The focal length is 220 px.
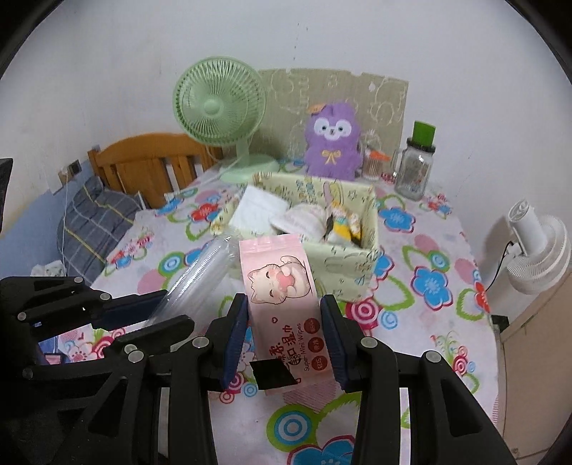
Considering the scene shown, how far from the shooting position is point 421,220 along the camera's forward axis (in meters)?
0.410

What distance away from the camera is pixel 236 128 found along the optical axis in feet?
1.385

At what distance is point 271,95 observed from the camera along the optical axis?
528 millimetres

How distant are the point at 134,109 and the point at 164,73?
0.247 metres

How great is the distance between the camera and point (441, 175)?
1.692 ft

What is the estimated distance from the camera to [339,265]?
23.3 centimetres

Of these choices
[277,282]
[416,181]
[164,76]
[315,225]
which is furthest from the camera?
[164,76]

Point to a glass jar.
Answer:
(414, 172)

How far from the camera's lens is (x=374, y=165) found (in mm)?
506

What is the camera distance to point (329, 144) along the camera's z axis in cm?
47.4

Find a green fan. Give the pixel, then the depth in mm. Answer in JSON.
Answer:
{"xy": [218, 107], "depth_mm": 373}

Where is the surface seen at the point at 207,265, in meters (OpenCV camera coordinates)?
(-0.050, 0.013, 0.136)

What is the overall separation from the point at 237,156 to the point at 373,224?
17.48 inches

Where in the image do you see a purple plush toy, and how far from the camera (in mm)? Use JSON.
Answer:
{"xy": [332, 140], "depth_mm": 470}

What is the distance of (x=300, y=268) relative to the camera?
0.128 m

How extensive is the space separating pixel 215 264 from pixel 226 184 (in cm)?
45.9

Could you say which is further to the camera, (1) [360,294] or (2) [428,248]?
(2) [428,248]

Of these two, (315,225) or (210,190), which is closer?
(315,225)

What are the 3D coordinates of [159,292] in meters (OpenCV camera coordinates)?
(-0.083, 0.031, 0.126)

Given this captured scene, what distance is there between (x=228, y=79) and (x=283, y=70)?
0.231 meters

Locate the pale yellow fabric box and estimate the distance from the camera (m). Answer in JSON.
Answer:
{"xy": [343, 265], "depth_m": 0.233}
